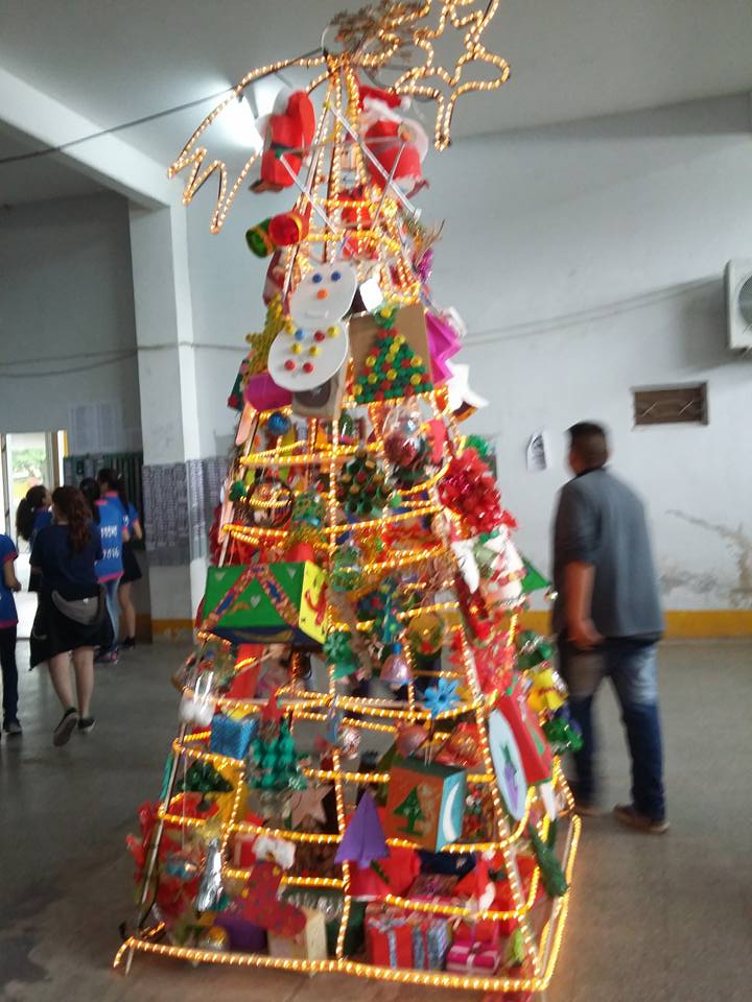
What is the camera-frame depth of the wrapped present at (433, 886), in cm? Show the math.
Edges: (411, 888), (454, 891)
Actual size across the view: about 12.0 cm
Size in the image = sqrt((454 - 411)^2 + (891 - 888)^2) = 43 px
Focal length: about 880 px
Distance = focal length * actual size / size in the image = 880 * 12.0 / 43 = 245.6 cm
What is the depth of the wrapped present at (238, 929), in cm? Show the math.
Edges: (216, 920), (266, 951)
Actual size across the view: about 16.7 cm
Size in the image = sqrt((266 - 216)^2 + (951 - 920)^2) = 59 px
Distance = focal length * actual size / size in the image = 880 * 16.7 / 59 = 249.1 cm
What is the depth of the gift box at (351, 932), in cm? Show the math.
Edges: (352, 902), (351, 957)
Actual size across the view: about 15.1 cm
Size in the image = sqrt((352 - 351)^2 + (957 - 902)^2) = 55 px
Distance = focal length * actual size / size in the image = 880 * 15.1 / 55 = 241.6 cm
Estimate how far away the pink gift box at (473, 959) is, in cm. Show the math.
Edges: (446, 957), (500, 958)
Actual size across the view: about 13.8 cm
Size in the image = sqrt((500 - 446)^2 + (958 - 957)^2) = 54 px
Distance = focal length * actual size / size in the image = 880 * 13.8 / 54 = 224.9 cm
